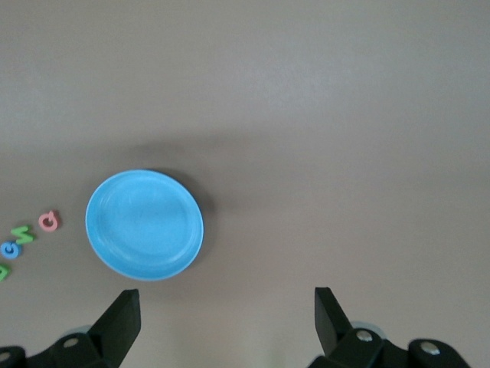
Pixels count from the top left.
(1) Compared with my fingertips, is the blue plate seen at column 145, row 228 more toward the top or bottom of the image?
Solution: The blue plate seen at column 145, row 228 is nearer the top of the image than the fingertips.
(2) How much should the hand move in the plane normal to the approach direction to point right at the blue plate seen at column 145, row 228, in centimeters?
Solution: The sideways and vertical offset from the gripper's axis to the blue plate seen at column 145, row 228 is 16.2 cm to the left and 5.6 cm down.
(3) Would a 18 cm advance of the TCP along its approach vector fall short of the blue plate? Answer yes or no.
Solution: Yes
